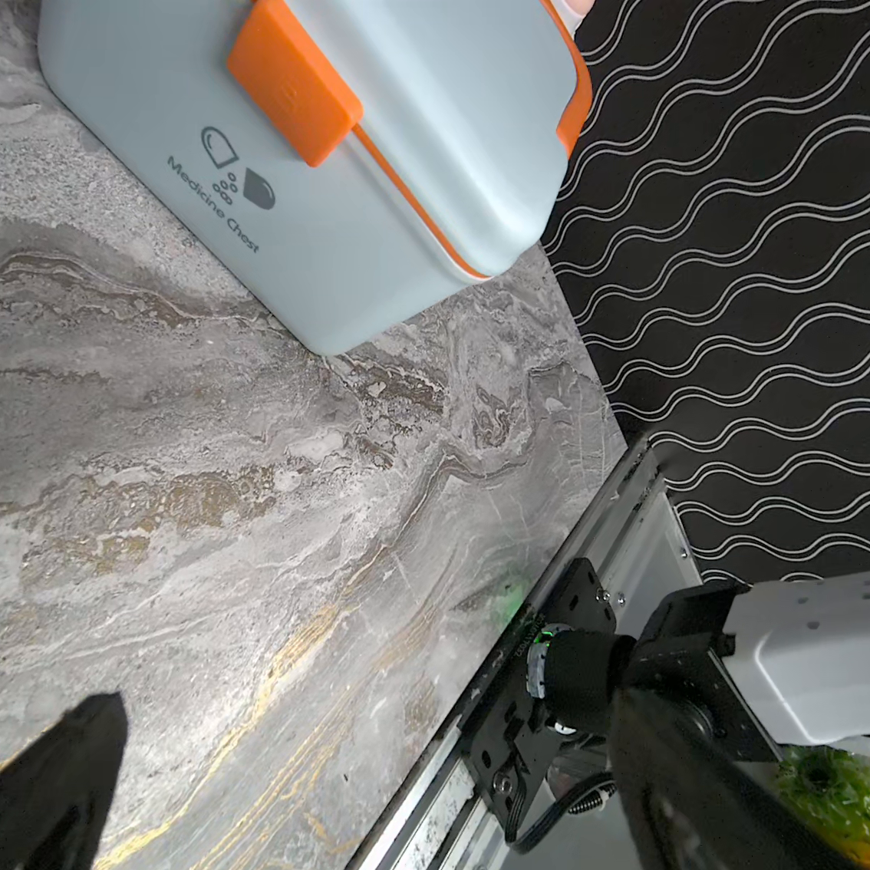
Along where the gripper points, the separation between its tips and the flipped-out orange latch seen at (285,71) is 15.1 centimeters.
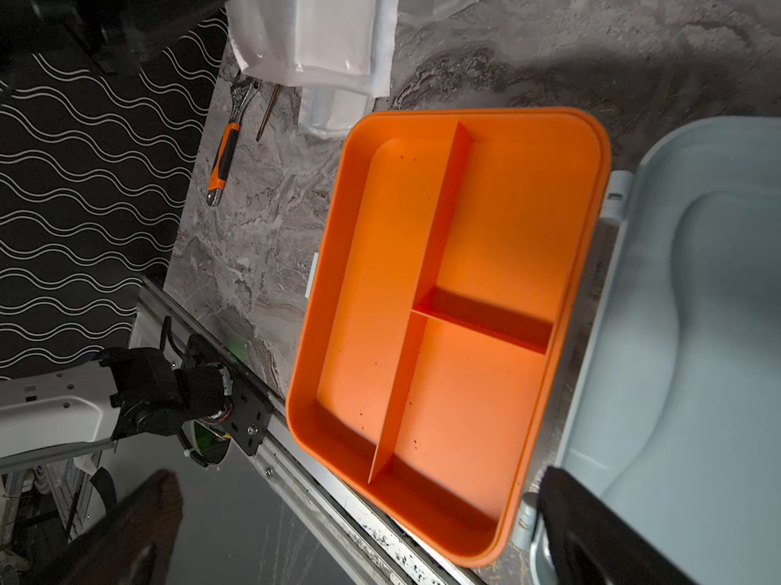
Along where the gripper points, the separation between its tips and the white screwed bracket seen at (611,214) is 9.8 centimeters.
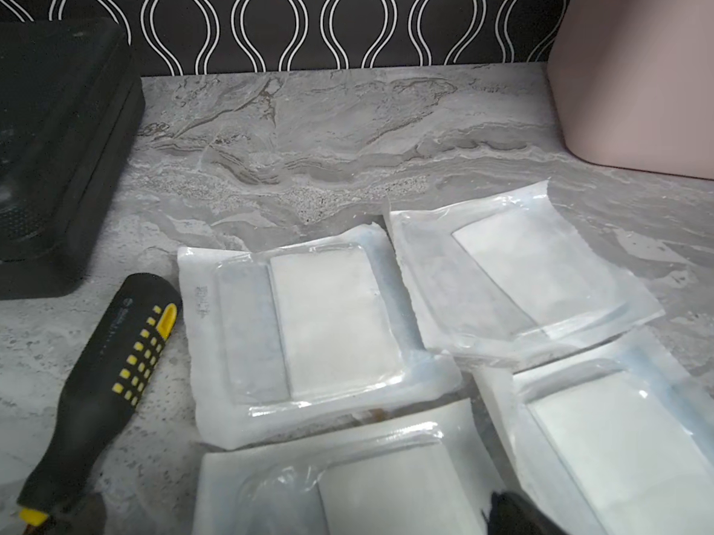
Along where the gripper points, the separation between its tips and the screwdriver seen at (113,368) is 6.4 centimeters.
